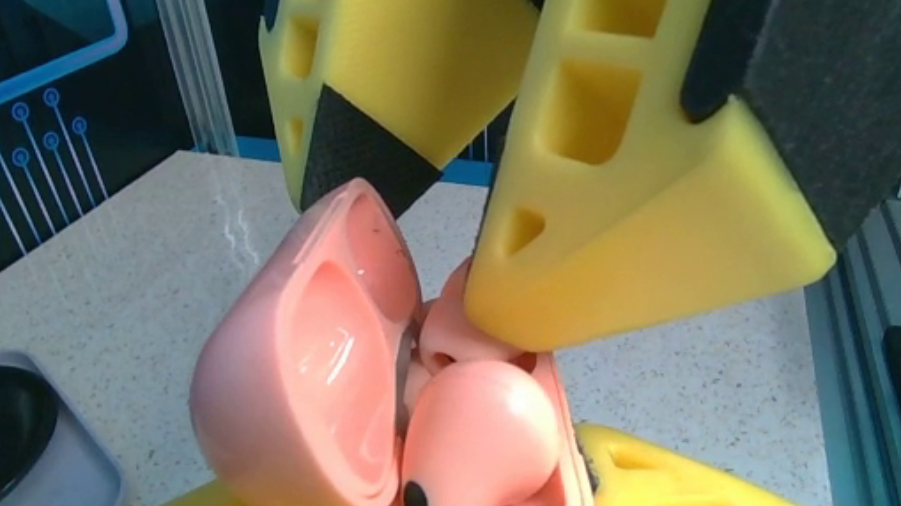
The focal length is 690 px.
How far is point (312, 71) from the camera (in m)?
0.11
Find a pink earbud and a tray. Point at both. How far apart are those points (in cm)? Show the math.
Pink earbud: at (482, 436), depth ~ 6.2 cm
Tray: at (69, 498), depth ~ 42.0 cm
Offset in the image plane ~ 29.3 cm
Depth offset = 42.0 - 6.2 = 35.8 cm
Total distance = sqrt(offset in the image plane**2 + depth offset**2) = sqrt(29.3**2 + 35.8**2) = 46.3 cm
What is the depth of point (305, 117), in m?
0.11
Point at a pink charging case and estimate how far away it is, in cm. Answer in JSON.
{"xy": [292, 395], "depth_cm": 5.3}
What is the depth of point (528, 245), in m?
0.07
